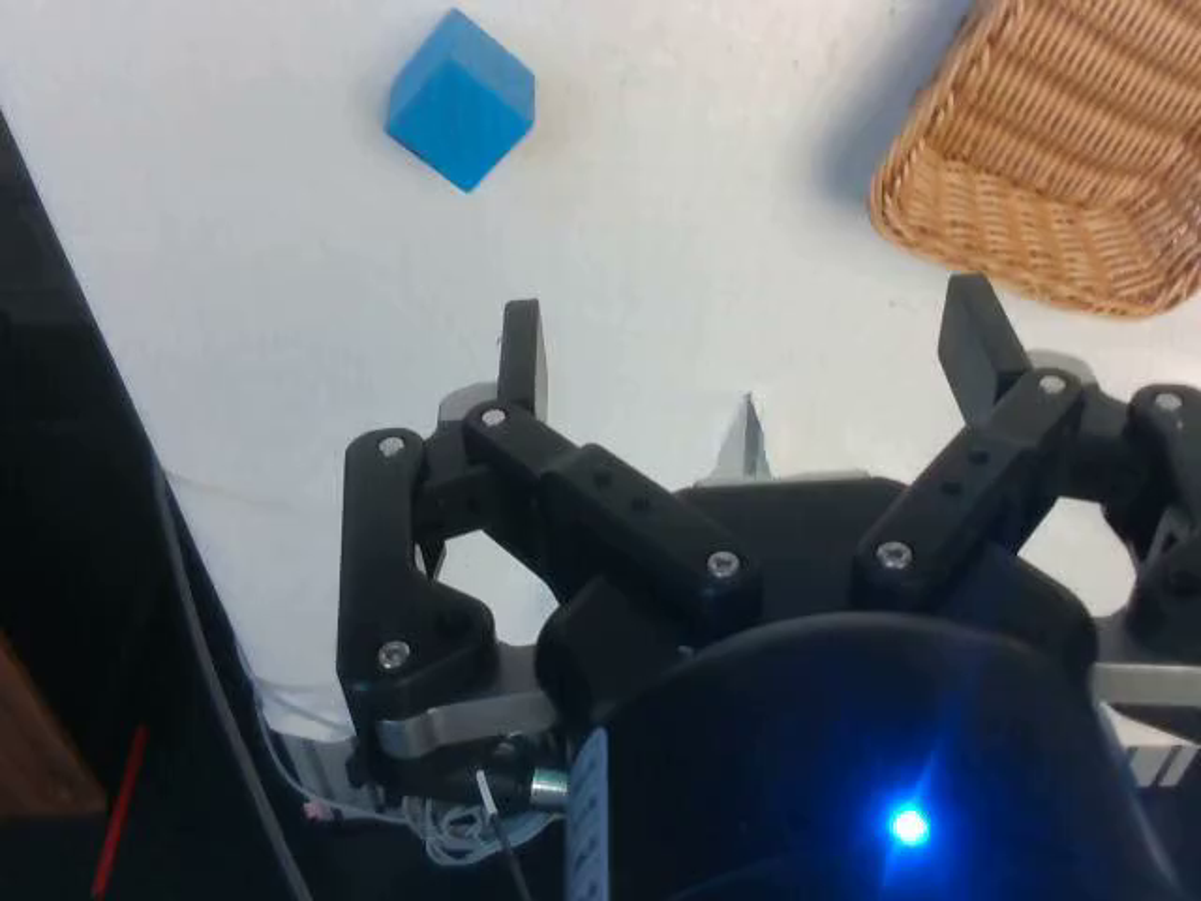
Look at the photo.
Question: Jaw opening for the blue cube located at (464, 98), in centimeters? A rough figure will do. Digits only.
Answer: 7

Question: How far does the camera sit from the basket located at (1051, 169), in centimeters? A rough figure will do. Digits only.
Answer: 58

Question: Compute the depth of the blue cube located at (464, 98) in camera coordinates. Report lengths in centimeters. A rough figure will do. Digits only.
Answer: 51

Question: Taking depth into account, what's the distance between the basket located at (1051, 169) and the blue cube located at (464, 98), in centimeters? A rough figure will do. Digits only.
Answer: 30

